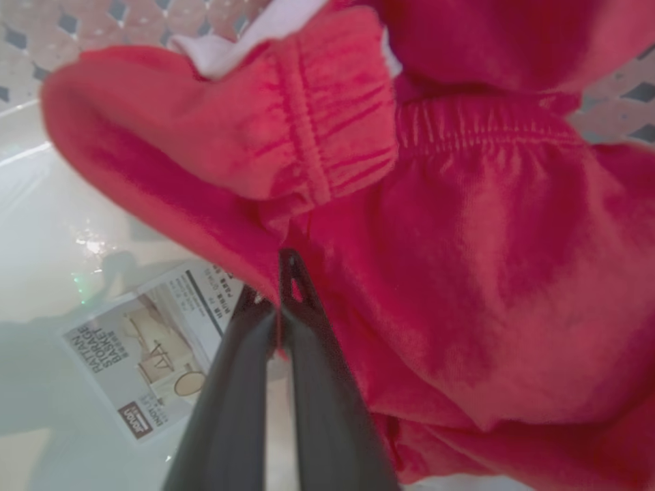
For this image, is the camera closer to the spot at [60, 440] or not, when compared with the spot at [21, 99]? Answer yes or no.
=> no
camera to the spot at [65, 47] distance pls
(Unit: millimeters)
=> about 83 mm
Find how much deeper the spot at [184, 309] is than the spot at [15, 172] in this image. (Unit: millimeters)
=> about 38 mm
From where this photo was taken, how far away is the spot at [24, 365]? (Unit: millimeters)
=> about 111 mm
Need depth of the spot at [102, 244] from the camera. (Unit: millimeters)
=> about 116 mm
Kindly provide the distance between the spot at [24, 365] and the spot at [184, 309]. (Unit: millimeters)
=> about 62 mm
